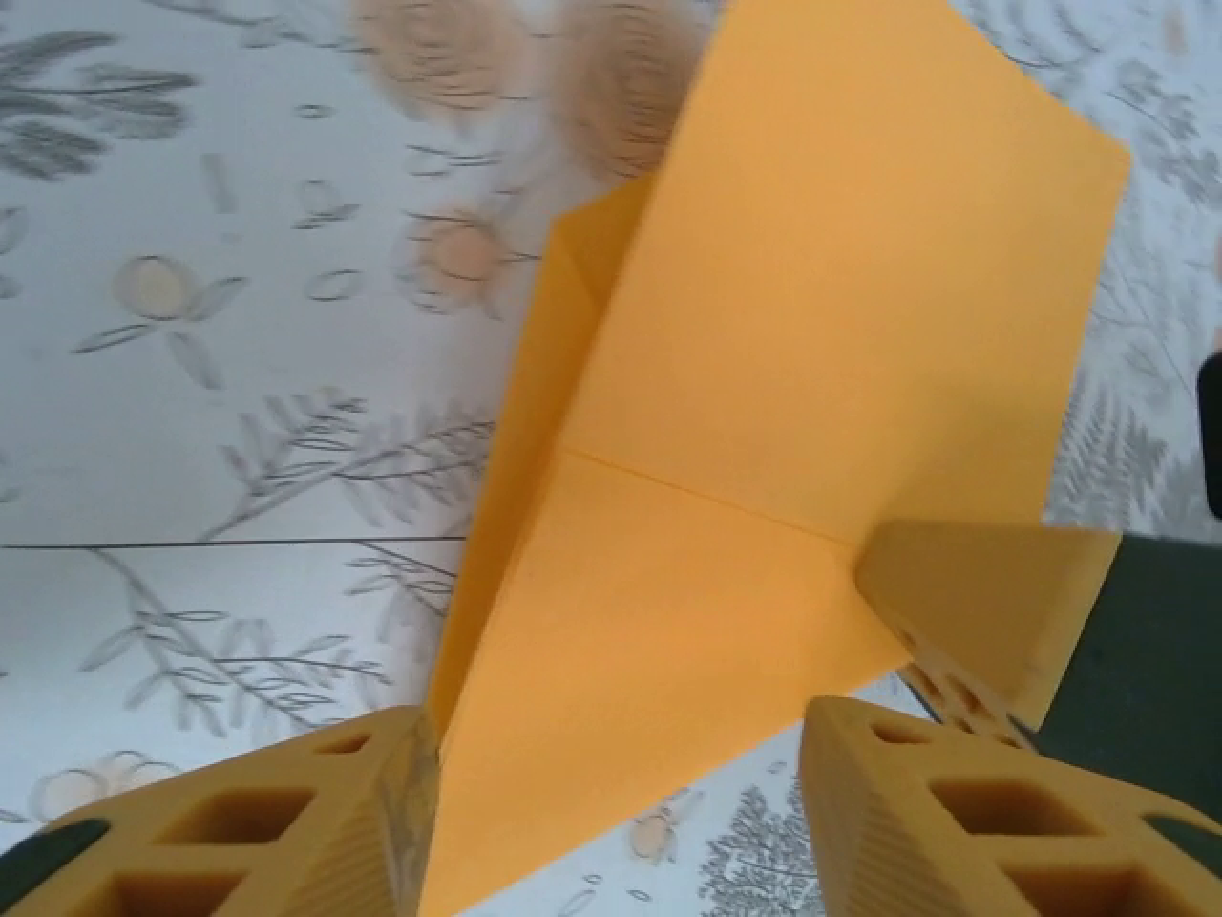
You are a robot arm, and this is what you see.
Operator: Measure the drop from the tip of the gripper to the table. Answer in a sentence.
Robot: The tool tip's height over the table is 57 millimetres.
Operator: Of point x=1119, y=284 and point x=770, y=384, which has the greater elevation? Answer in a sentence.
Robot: The one that's higher is point x=770, y=384.
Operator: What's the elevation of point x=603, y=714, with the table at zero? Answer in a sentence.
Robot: Measured up from the table, point x=603, y=714 is at 26 millimetres.
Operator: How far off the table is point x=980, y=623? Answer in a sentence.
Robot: Measured up from the table, point x=980, y=623 is at 63 millimetres.
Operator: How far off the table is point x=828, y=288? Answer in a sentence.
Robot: Relative to the table, the height of point x=828, y=288 is 38 millimetres.
